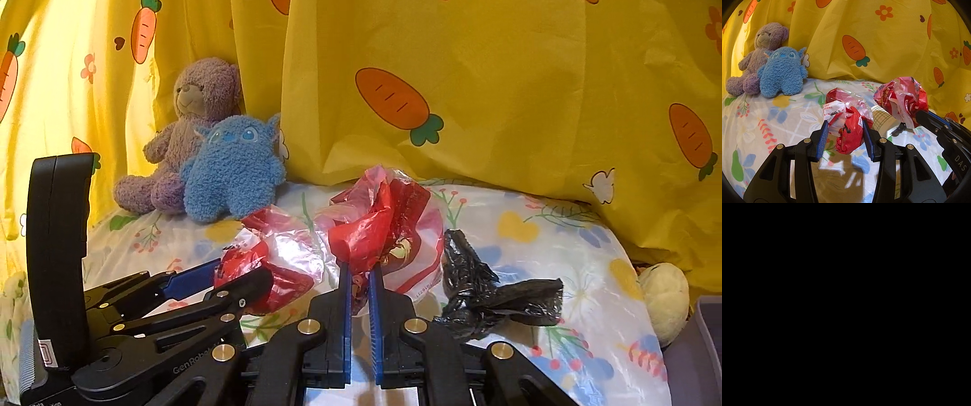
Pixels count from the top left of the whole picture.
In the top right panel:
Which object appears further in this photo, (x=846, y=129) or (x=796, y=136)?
(x=796, y=136)

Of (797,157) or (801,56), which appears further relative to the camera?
(801,56)

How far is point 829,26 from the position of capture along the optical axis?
0.230 m

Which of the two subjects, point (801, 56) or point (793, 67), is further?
point (801, 56)

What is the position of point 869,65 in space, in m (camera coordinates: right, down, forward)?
(0.114, -0.161, 0.414)

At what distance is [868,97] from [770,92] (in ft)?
1.170

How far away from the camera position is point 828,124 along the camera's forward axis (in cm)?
11.7

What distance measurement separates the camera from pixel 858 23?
298 mm

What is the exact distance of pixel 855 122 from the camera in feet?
0.348

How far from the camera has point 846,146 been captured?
0.327ft

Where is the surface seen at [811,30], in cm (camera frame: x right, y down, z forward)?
(-13.6, -28.1, 29.5)

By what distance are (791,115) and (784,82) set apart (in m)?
0.120

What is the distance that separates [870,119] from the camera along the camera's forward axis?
14.0 cm

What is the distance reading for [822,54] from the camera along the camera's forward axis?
296 mm

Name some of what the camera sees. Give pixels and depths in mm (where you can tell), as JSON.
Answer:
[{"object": "purple teddy bear", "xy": [763, 46]}, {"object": "yellow carrot-print curtain", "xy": [877, 46], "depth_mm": 347}, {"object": "flowered bed sheet", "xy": [768, 118], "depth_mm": 194}, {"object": "blue plush toy", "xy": [783, 73], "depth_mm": 255}, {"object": "checked paper cup", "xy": [880, 117]}]

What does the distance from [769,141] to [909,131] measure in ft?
1.321

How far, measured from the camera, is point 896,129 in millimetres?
220

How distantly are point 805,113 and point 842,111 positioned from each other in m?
0.164
